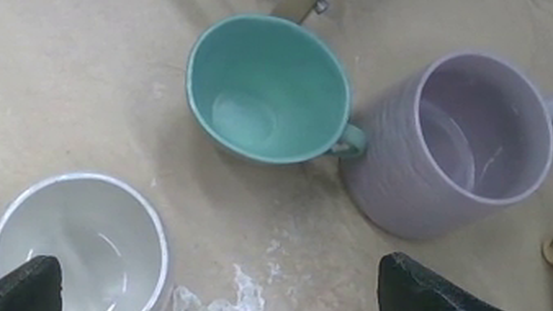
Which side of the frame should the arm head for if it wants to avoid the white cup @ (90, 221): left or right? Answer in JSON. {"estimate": "right"}
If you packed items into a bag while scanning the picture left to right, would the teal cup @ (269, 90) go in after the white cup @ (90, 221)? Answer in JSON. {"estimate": "yes"}
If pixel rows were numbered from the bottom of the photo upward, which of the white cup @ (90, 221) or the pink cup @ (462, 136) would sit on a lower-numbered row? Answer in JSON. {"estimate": "the white cup"}
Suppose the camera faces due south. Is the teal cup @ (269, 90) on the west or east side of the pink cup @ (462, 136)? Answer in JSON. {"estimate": "east"}
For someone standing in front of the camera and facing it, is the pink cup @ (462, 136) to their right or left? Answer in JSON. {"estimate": "left"}
